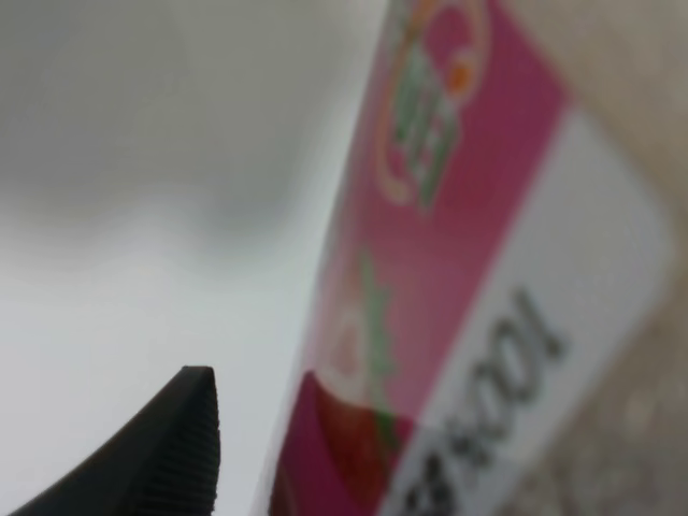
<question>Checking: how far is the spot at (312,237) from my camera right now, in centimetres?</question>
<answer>23.6</answer>
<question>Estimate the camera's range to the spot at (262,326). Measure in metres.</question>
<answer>0.227</answer>
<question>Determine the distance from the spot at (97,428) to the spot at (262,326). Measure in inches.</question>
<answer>2.5</answer>
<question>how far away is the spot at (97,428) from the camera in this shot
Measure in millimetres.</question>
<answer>187</answer>
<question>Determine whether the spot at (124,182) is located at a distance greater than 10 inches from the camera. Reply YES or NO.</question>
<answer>NO</answer>
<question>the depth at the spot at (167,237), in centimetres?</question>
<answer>19.0</answer>
